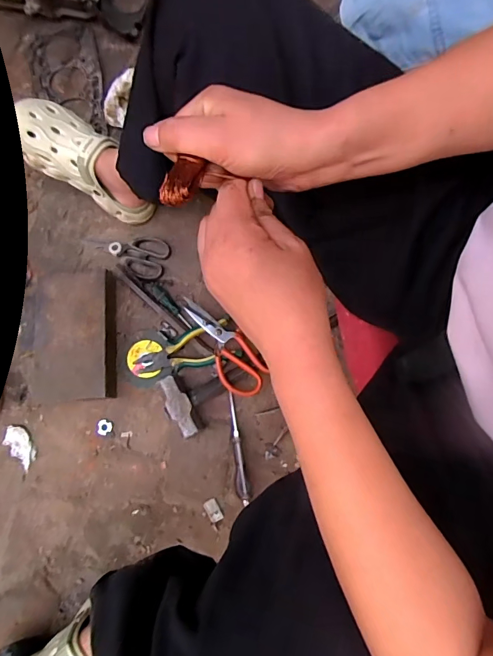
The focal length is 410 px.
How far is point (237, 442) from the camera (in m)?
0.70
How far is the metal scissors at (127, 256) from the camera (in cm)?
78.2
